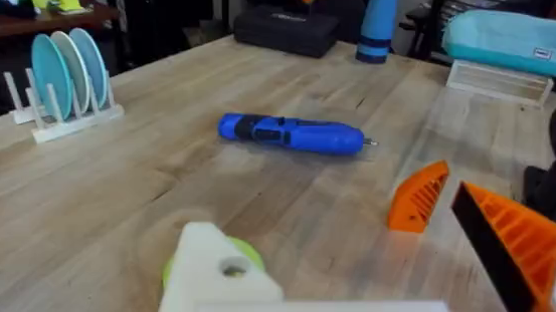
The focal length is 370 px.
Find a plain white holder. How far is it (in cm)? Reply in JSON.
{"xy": [77, 124], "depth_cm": 52.1}
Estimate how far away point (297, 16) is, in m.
0.912
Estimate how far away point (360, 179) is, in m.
0.484
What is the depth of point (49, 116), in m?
0.525
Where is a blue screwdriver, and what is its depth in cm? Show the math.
Location: (292, 133)
Edge pixels: (218, 126), (375, 142)
Span in the image = sqrt((375 - 218)**2 + (142 - 126)**2) = 158 px
Actual span ~ 23.4 cm
Distance from the camera = focal length * actual span / span in the image = 370 * 23.4 / 158 = 54.8 cm
